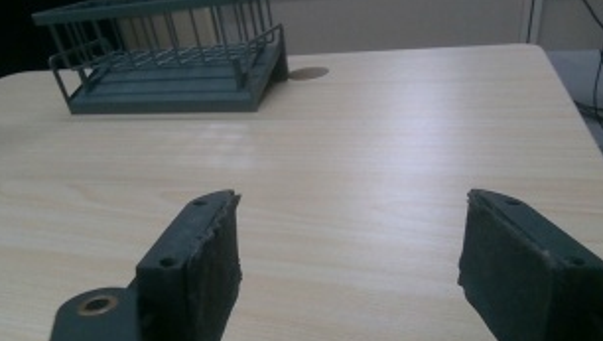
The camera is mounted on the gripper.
sensor-to-spot at pixel <424, 46> distance:
64.9 inches
foreground pick, the spot at pixel <324, 318> vs the spot at pixel <42, 310>:
the spot at pixel <324, 318>
closer to viewer the spot at pixel <515, 269> vs the spot at pixel <464, 69>:
the spot at pixel <515, 269>
camera range gap the spot at pixel <10, 237> over the spot at pixel <194, 213>:
7.0 inches
line length the spot at pixel <10, 237> to the spot at pixel <424, 46>:
63.5 inches
distance the spot at pixel <324, 318> to the spot at pixel <515, 269>:
4.4 inches
